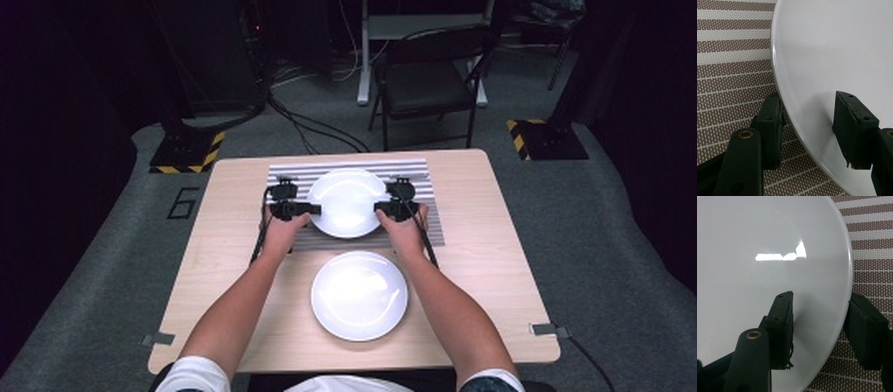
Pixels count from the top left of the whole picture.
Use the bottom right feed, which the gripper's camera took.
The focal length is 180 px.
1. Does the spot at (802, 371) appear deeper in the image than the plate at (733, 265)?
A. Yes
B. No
B.
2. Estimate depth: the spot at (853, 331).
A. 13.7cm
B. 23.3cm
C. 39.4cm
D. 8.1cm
D.
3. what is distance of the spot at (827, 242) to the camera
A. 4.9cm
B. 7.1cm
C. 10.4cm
C.
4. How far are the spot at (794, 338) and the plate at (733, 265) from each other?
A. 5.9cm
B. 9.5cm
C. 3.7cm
B.
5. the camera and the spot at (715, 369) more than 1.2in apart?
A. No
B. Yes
B.
